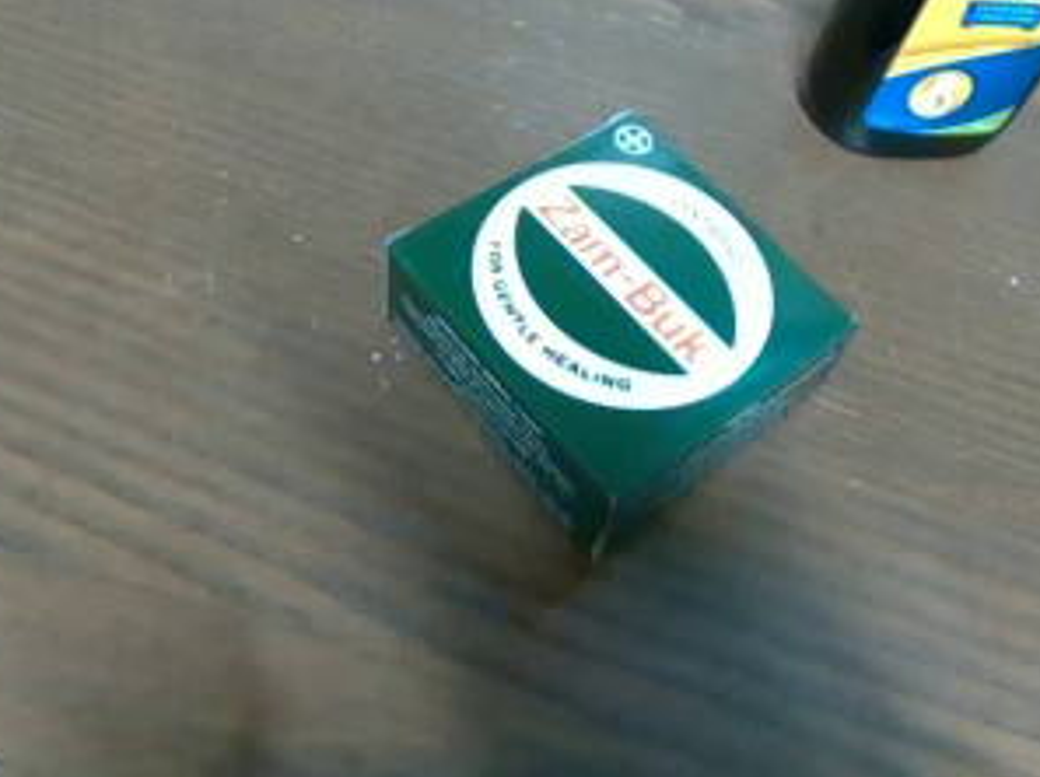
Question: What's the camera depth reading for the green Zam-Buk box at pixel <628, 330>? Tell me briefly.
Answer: Roughly 20.4 centimetres from the viewpoint.

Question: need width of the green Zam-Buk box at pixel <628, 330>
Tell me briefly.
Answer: Around 6.5 centimetres across.

